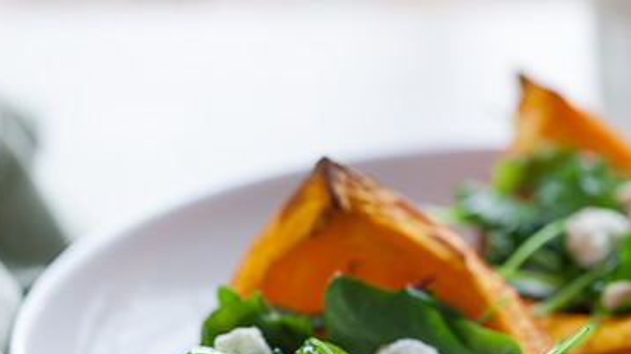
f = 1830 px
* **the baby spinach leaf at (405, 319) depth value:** 53 cm
